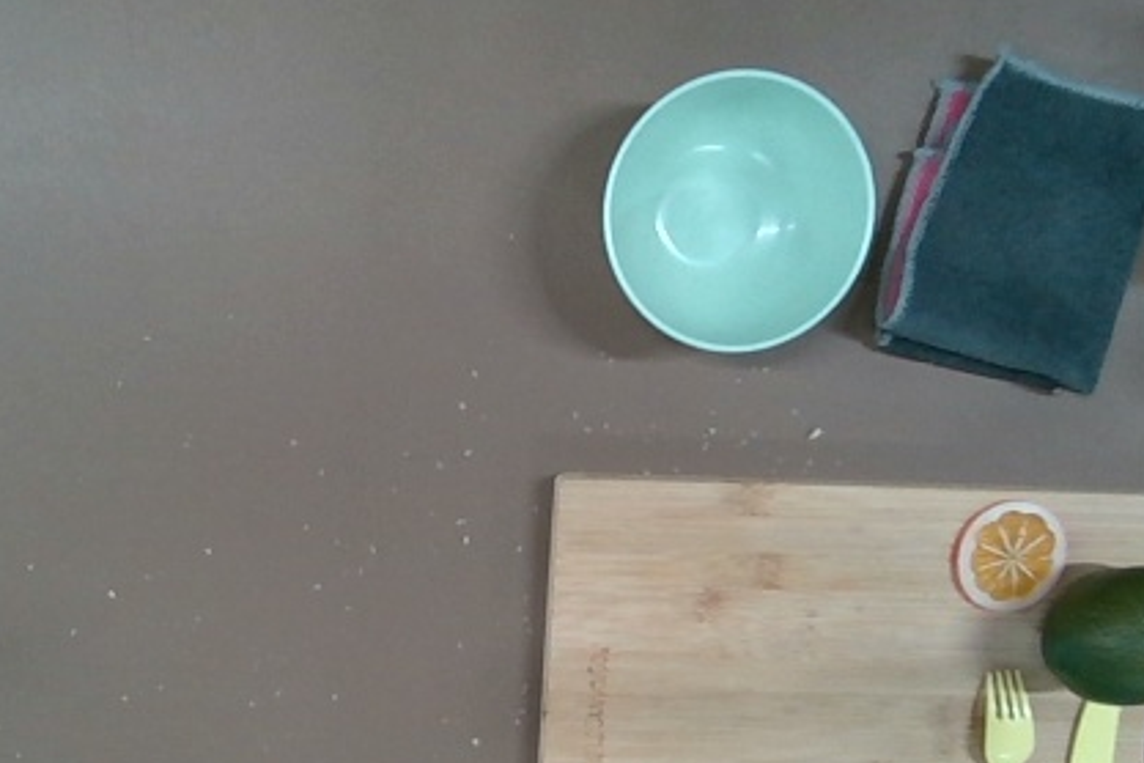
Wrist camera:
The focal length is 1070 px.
Quick check: width of the pale green bowl (cm)? -> 11.6 cm.
